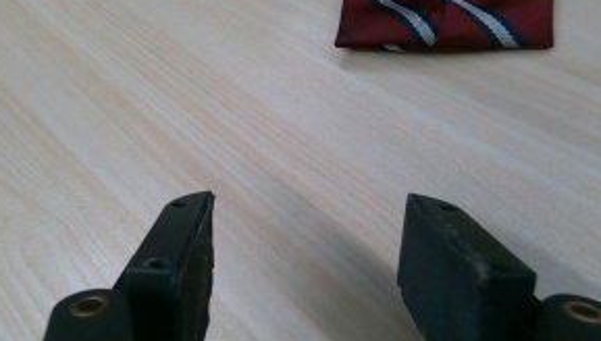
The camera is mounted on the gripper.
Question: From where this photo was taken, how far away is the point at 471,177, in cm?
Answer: 13.4 centimetres.

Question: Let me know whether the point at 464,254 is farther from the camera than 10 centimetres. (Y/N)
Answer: N.

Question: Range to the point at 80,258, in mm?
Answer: About 151 millimetres from the camera.

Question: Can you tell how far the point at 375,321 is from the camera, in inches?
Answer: Depth: 4.9 inches.

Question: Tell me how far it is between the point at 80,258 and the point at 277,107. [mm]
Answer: roughly 87 millimetres

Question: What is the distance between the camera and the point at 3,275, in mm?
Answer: 155 millimetres.

